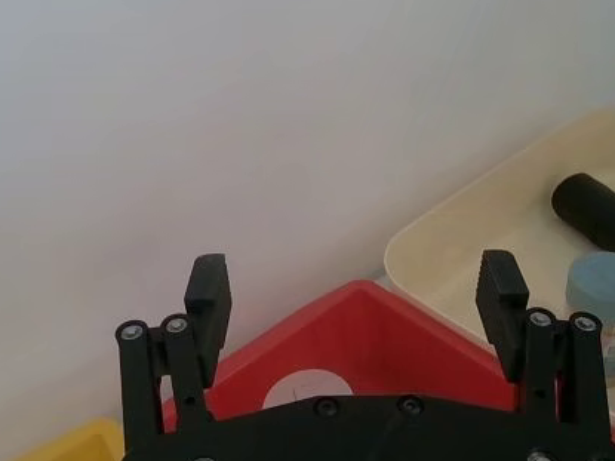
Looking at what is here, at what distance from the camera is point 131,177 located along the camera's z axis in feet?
1.15

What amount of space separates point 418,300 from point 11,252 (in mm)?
243

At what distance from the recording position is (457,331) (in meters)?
0.36

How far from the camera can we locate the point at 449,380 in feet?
1.20

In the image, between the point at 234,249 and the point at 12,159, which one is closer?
the point at 12,159

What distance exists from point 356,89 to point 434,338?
18.2 cm

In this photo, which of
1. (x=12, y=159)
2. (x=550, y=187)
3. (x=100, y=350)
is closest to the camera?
(x=12, y=159)

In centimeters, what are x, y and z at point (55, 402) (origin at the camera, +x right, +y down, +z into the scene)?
(-16.2, 11.1, 38.3)

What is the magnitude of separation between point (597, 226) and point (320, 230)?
246 mm

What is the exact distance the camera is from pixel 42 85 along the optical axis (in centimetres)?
29.9

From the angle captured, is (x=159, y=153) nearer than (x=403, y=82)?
Yes

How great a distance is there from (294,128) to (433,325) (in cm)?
16.4

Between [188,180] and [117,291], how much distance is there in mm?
83

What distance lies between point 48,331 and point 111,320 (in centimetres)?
3.9

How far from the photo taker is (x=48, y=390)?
1.232 feet

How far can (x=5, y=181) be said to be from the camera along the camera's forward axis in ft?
1.01

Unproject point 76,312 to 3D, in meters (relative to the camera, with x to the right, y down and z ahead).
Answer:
(-0.141, 0.050, 0.363)

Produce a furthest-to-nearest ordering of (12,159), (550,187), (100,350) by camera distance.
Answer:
1. (550,187)
2. (100,350)
3. (12,159)

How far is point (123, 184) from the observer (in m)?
0.35

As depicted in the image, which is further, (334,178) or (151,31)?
(334,178)

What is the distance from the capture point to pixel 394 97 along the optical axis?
0.44 meters

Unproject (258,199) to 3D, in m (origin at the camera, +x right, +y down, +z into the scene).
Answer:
(-0.034, -0.022, 0.419)

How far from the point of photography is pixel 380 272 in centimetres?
52.7
